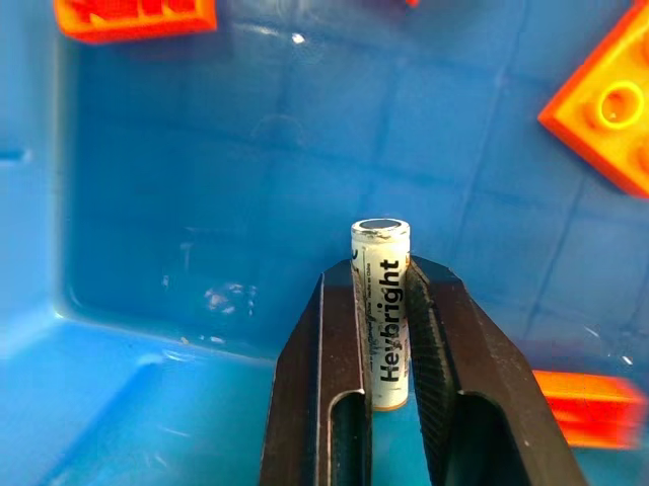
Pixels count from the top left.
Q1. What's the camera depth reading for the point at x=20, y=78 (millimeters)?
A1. around 91mm

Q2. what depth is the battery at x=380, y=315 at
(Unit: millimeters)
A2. around 96mm

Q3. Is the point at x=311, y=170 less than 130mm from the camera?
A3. yes

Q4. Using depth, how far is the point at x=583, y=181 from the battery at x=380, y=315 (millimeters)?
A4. around 64mm

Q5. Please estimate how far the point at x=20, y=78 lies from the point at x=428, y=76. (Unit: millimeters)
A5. around 96mm

